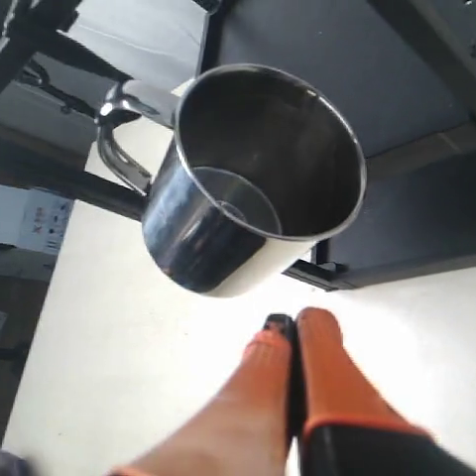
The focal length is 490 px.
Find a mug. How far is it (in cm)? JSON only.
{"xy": [259, 180], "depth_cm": 24.7}
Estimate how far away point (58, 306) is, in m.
0.941
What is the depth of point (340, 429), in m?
0.069
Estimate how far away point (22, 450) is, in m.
0.836
